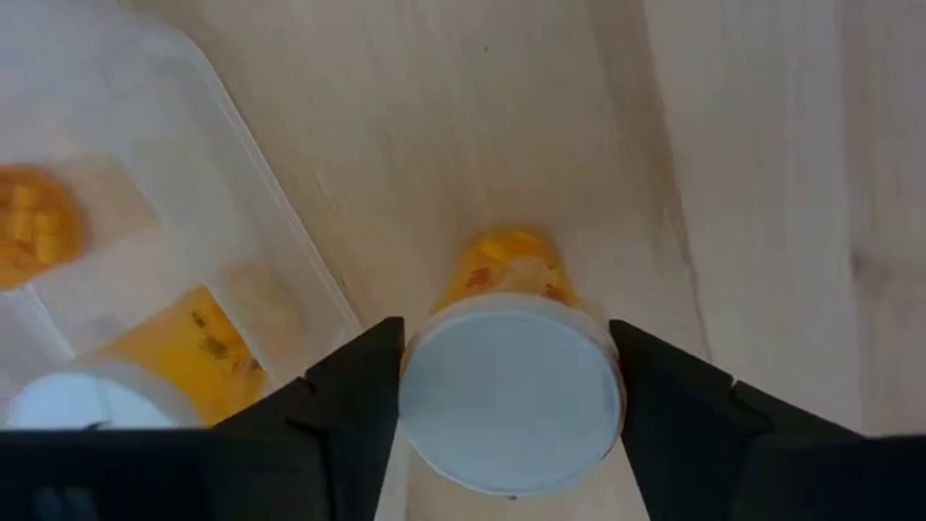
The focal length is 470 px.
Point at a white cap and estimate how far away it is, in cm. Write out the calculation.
Location: (510, 392)
Edge pixels: (400, 395), (619, 395)
Span in the image = 619 - 400 = 219 px
True span ≈ 4.3 cm
Distance from the camera = focal length * true span / span in the image = 470 * 4.3 / 219 = 9.2 cm
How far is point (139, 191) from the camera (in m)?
0.159
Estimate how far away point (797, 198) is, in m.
0.143
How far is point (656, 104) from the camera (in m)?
0.136
